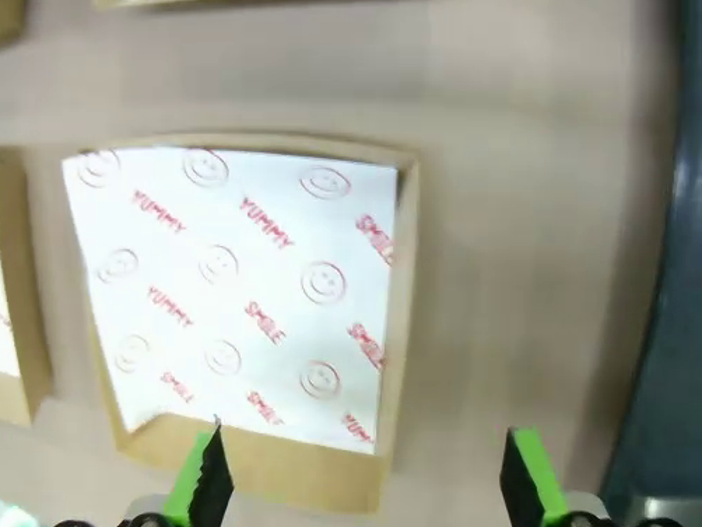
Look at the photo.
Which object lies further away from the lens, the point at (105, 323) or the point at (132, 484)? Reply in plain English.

The point at (132, 484) is deeper.

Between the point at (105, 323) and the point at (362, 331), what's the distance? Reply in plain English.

I get 109 millimetres.

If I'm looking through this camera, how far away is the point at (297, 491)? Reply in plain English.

206 millimetres, roughly.

